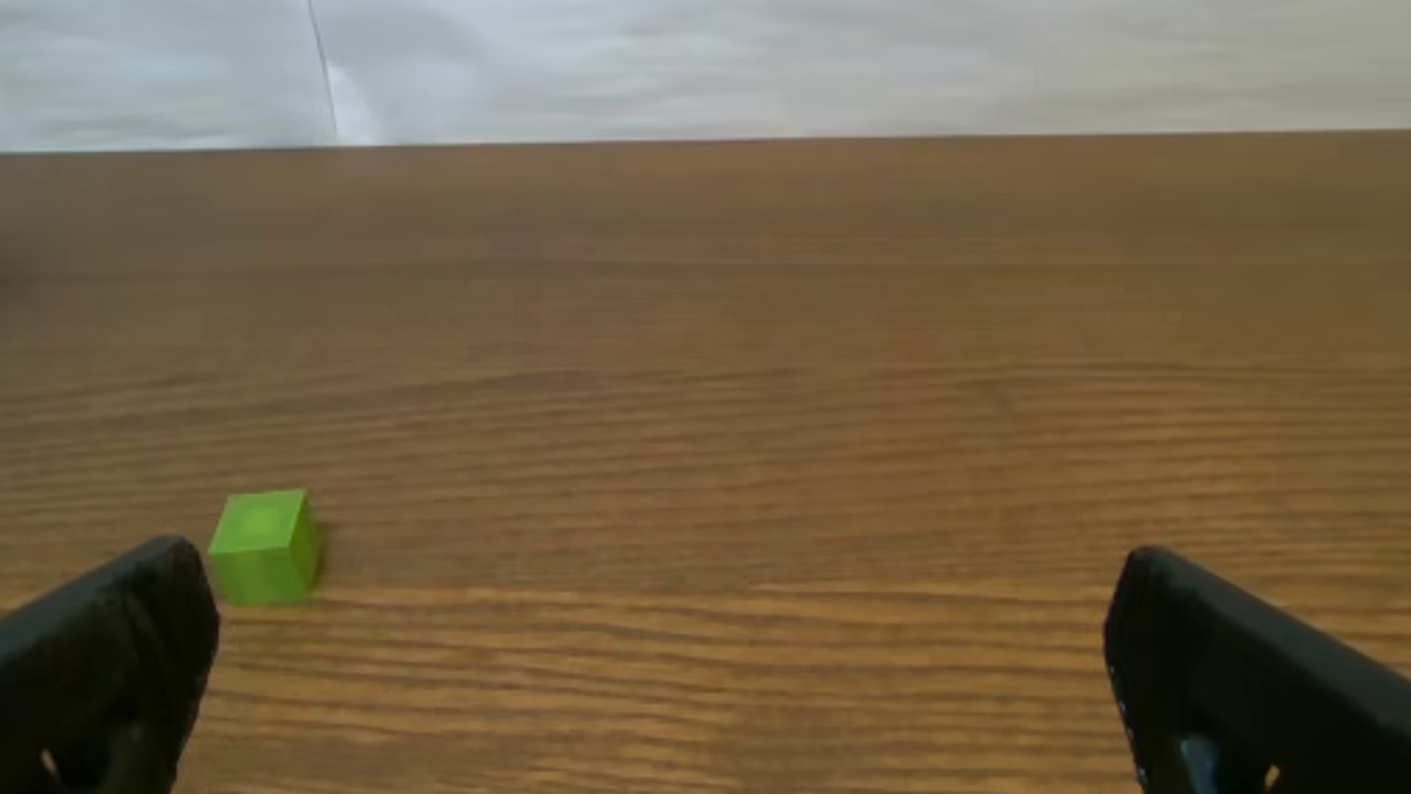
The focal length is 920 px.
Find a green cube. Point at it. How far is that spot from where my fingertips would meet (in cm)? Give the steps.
Where the fingertips would meet: at (657, 595), depth ≈ 9.9 cm
Green cube: at (270, 540), depth ≈ 29.7 cm
Forward = object depth - fingertip depth = 29.7 - 9.9 = 19.8 cm
Right of the fingertips ≈ -12.5 cm
Down from the fingertips ≈ 4.3 cm
Straight-line distance = sqrt(forward^2 + right^2 + down^2) = sqrt(19.8^2 + (-12.5)^2 + 4.3^2) = 23.8 cm
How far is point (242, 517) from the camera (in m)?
0.306
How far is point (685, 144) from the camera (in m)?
0.634
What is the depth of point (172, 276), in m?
0.500
